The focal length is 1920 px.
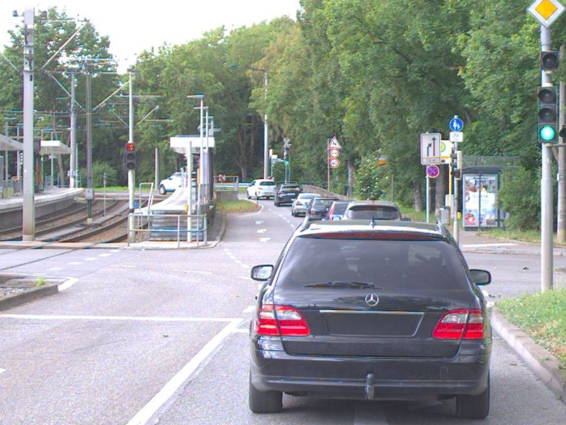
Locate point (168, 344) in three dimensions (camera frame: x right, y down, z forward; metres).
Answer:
(-1.23, 1.41, 20.73)

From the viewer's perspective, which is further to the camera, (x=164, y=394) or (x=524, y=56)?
(x=524, y=56)

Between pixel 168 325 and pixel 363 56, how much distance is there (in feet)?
185

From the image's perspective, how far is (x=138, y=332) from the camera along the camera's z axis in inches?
879

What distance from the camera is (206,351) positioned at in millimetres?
19835

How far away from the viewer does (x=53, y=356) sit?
18865 mm

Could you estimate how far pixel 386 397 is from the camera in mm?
12735

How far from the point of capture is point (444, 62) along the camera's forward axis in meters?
77.2

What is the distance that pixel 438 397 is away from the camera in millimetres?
12841

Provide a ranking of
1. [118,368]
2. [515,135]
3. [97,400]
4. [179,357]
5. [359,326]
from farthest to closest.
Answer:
[515,135]
[179,357]
[118,368]
[97,400]
[359,326]

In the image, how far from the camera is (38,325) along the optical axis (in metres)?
23.4

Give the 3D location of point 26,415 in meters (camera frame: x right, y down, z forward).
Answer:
(-1.87, 1.47, 14.06)

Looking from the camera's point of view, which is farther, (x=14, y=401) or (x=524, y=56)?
(x=524, y=56)

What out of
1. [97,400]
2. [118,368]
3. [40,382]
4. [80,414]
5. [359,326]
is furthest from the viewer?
[118,368]

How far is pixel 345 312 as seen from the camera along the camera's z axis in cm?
1289

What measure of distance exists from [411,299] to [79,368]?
5522 millimetres

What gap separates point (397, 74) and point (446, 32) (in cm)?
500

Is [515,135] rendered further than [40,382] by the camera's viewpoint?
Yes

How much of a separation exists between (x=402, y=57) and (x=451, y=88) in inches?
123

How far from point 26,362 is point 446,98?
61.4 m

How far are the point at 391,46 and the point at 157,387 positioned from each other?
61.2m

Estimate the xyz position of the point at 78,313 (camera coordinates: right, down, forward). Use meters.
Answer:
(-2.69, 1.32, 25.29)

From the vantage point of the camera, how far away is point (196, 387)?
16.2 metres
